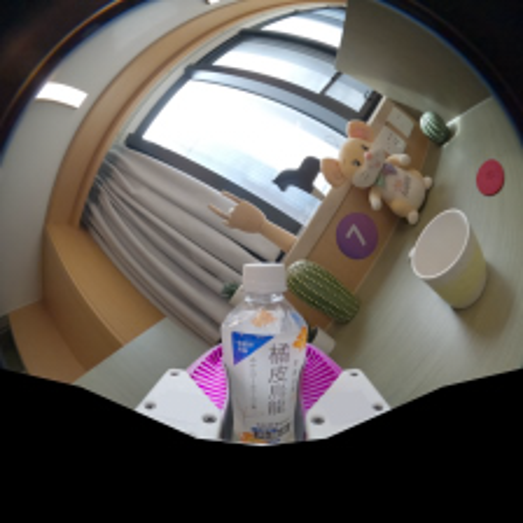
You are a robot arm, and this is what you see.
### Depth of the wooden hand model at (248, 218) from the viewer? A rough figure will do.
Close to 0.59 meters.

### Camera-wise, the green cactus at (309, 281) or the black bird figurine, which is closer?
The green cactus is nearer the lens.

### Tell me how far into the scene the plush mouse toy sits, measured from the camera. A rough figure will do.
It's 0.37 meters away.

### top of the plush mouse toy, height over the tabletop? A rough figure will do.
It reaches 0.23 meters.

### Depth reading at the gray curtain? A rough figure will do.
The camera is 0.84 meters from the gray curtain.

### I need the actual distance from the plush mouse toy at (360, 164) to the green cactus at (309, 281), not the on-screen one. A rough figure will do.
About 0.28 meters apart.

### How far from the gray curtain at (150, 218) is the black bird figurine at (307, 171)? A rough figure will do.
About 0.73 meters.

